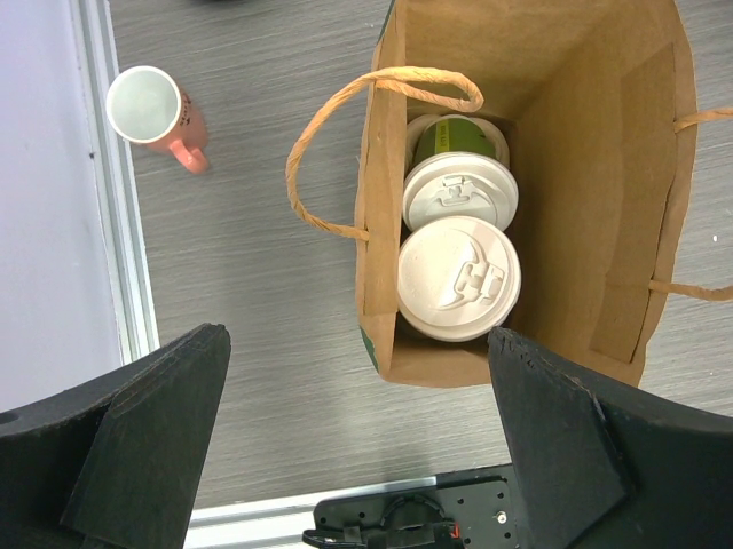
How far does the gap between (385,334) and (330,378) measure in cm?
25.8

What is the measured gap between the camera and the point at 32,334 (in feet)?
1.325

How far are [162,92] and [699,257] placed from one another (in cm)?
54.6

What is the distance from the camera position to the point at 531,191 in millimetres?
369

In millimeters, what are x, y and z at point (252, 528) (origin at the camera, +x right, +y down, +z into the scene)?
(-120, 264, 466)

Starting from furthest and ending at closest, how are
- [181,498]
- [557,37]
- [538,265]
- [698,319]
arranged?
1. [698,319]
2. [538,265]
3. [557,37]
4. [181,498]

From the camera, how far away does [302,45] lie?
0.476m

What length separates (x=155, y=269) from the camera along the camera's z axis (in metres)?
0.479

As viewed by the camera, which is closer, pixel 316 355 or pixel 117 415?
pixel 117 415

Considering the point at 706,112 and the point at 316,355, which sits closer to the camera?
the point at 706,112

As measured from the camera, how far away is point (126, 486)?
85 mm

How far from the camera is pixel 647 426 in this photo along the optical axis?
67 mm

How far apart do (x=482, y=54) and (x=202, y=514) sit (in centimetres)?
50.1

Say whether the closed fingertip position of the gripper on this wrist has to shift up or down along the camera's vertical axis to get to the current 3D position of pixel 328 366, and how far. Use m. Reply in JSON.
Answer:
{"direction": "down", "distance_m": 0.074}

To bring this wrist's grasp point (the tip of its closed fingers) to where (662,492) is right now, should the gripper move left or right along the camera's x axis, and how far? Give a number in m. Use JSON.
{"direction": "right", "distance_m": 0.046}

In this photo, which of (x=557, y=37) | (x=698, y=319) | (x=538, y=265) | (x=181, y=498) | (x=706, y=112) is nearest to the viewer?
(x=181, y=498)

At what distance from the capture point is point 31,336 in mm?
402

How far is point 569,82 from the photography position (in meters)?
0.295

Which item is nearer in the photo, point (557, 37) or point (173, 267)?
point (557, 37)

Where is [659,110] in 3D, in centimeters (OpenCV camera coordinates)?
(13.8, -7.9, 21.1)

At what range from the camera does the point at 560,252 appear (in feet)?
1.002

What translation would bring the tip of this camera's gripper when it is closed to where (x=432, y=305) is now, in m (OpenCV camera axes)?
(0.047, 0.001, 0.153)

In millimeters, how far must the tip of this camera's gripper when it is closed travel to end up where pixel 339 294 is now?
319

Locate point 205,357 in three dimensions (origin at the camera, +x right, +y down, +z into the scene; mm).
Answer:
(-46, 23, 126)

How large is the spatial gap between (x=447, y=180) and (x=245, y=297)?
0.251 m

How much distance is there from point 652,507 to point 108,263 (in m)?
0.565

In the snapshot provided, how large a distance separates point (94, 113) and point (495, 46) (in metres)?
0.465
